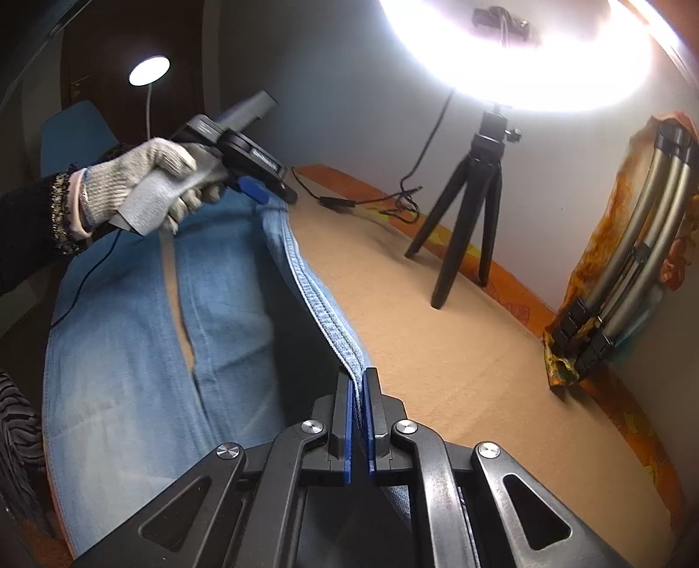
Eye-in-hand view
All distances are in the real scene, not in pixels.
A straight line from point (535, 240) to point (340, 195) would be 33.2 centimetres long.
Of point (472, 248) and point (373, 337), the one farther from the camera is point (472, 248).
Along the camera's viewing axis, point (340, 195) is 46.0 centimetres out.
